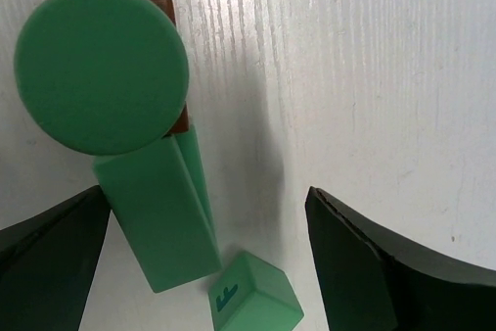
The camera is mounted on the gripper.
If the image is cropped to the columns between its left edge and the mint-green cylinder located at (101,68)'s center, is the small green cube located at (256,303)'s center inside the crop?
=> no
With one ping from a sonar on the camera, would it pick up the echo off the mint-green cylinder located at (101,68) after the one off the long green block located at (163,220)?
=> no
A caption banner slides in from one edge of the photo. From which edge, top or bottom, must it come to cover the long green block located at (163,220) before the small green cube located at (256,303)?
=> top
Suppose the long green block located at (163,220) gets packed so it sits right over the small green cube located at (256,303). In the photo, does the long green block located at (163,220) move right or left?
=> right
In pixel coordinates with the origin at the top-left and y increasing downward, which has the larger y value: the small green cube located at (256,303) or the long green block located at (163,220)?
=> the small green cube
